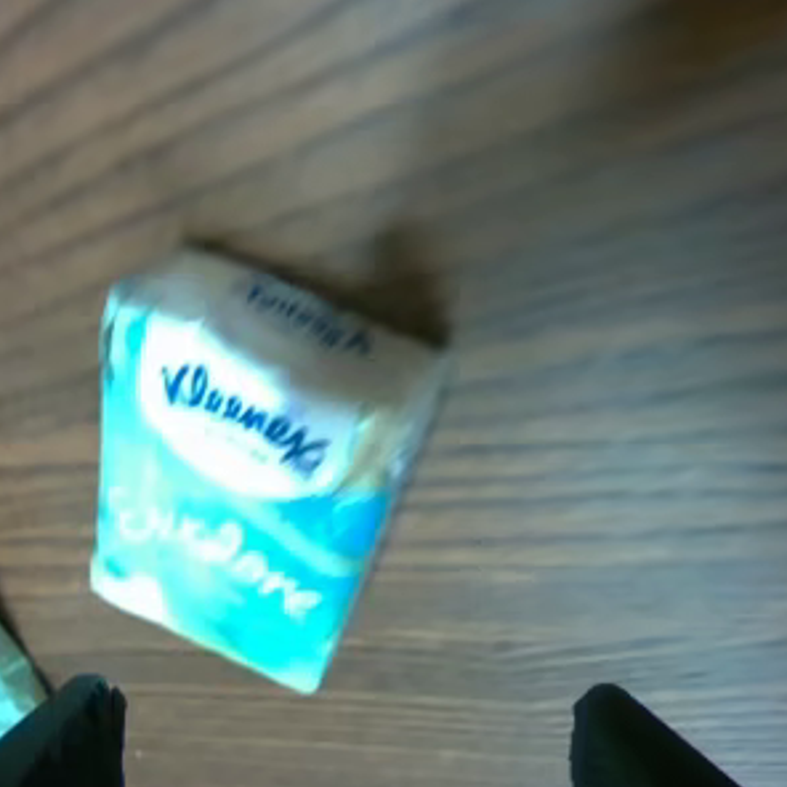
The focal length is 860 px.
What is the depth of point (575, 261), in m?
0.134
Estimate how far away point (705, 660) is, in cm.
17.3
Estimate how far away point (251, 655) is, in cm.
16.5
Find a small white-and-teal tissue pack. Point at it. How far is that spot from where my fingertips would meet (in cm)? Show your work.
Where the fingertips would meet: at (365, 724), depth ≈ 9.5 cm
Small white-and-teal tissue pack: at (272, 397), depth ≈ 13.1 cm
Forward = object depth − fingertip depth = 13.1 − 9.5 = 3.6 cm
Right of the fingertips ≈ -1.4 cm
Down from the fingertips ≈ -3.7 cm
Distance = √(forward² + right² + down²) = √(3.6² + (-1.4)² + (-3.7)²) = 5.3 cm
